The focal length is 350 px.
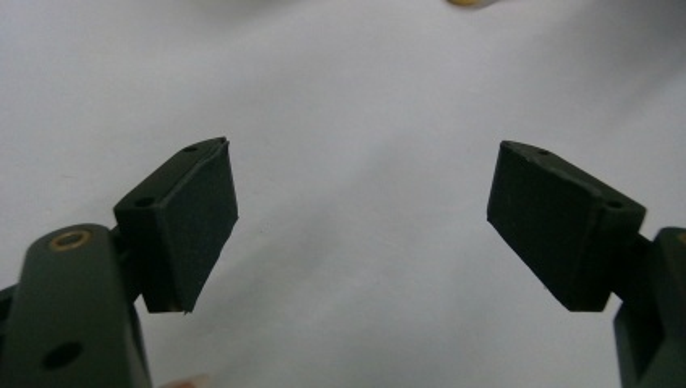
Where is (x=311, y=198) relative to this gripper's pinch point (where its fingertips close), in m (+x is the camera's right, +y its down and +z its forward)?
(-0.018, 0.006, 0.044)

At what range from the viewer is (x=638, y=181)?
0.585 feet

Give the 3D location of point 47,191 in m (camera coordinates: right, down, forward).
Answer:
(-0.116, -0.001, 0.137)

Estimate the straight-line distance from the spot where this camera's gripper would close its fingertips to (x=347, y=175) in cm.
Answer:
5.0

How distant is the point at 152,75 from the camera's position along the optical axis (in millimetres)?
165

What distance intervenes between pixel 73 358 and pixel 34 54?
0.177m

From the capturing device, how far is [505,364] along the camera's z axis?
0.441ft

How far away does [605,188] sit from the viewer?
0.076 metres

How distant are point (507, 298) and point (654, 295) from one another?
86 mm

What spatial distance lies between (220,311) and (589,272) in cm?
11.5

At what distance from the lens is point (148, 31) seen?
0.175 meters

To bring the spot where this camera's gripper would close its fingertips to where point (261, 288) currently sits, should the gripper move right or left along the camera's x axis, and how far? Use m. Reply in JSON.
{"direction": "left", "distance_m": 0.036}

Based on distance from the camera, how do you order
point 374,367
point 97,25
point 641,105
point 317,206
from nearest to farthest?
point 374,367
point 317,206
point 97,25
point 641,105

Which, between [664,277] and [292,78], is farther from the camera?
[292,78]

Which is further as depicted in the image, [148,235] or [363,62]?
[363,62]

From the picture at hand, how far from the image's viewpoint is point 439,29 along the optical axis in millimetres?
203

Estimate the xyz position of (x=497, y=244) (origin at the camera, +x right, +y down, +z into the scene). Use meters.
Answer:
(0.068, 0.022, 0.154)

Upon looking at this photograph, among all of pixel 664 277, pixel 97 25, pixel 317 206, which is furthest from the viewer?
pixel 97 25

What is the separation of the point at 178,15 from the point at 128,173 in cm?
9.3

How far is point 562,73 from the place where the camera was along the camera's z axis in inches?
7.95

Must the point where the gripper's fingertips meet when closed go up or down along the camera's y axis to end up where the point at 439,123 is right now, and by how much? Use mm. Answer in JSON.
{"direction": "up", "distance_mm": 31}

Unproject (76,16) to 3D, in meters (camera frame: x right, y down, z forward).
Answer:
(-0.132, -0.088, 0.172)

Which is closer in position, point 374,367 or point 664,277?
point 664,277

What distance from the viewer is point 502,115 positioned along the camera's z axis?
18.4 centimetres

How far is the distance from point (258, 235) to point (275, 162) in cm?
3.4

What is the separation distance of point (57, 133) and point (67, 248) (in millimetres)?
112

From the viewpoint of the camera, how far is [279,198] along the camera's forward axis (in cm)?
14.9
